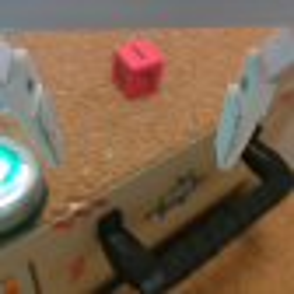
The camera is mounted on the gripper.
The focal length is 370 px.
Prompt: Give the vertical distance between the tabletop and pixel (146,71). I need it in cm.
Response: 2.8 cm

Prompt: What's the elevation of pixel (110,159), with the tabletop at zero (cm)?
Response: 0.0 cm

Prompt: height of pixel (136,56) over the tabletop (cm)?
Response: 3.5 cm

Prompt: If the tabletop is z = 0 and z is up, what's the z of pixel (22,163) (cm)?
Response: 3.5 cm

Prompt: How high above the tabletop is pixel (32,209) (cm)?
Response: 1.5 cm

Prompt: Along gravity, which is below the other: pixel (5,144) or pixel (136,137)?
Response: pixel (136,137)

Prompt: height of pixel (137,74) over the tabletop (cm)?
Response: 2.8 cm

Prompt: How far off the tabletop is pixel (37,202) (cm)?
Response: 1.7 cm

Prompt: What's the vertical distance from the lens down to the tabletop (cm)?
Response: 23.7 cm

